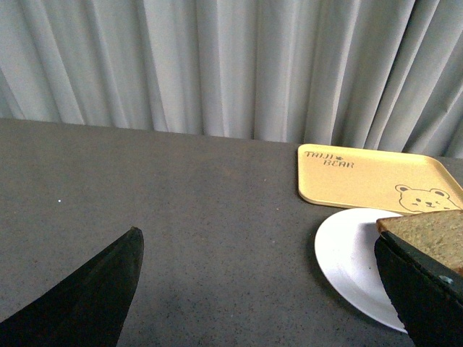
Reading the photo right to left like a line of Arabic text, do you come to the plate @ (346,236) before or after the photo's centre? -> before
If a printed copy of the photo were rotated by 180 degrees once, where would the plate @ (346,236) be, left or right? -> left
